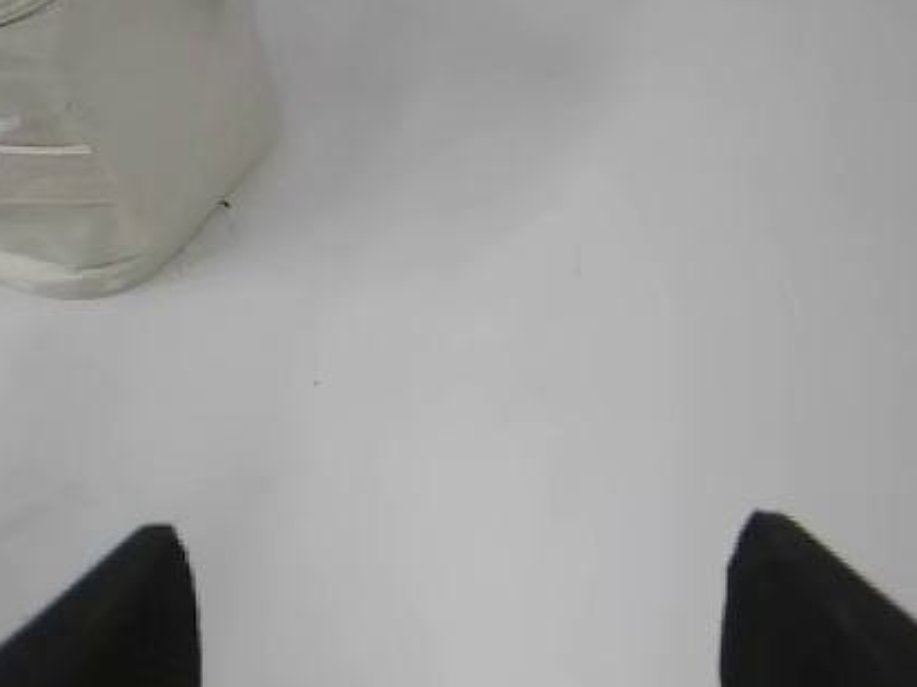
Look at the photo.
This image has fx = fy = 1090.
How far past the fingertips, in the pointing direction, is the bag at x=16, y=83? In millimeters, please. Around 205 millimeters forward.
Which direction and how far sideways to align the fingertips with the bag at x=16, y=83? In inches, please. Probably 4.6 inches left.
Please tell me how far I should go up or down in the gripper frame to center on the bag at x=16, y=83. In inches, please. It's 1.0 inches up in the gripper's frame.
